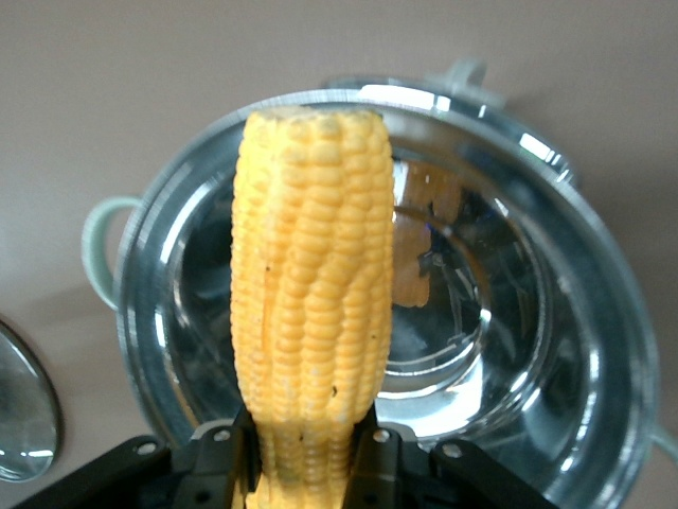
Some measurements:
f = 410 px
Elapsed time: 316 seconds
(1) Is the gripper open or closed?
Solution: Closed around an object.
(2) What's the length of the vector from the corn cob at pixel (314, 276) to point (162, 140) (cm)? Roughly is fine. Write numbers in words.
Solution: Twenty-eight centimetres
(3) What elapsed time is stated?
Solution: The stated elapsed time is 316 seconds.
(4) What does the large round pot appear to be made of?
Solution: The pot appears to be made of shiny metal.
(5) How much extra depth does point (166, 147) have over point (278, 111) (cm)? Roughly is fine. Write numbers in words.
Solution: Twenty-three centimetres
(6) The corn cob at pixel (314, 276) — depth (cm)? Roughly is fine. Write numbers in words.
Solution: Ten centimetres
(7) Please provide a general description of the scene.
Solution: A black gripper holds a yellow corn cob above a shiny metal pot with pale green handles. The pot rests on a plain brownish-grey surface, with another shiny round object partly visible behind it. Part of a round, glassy-looking item with a dark rim appears at the left edge.
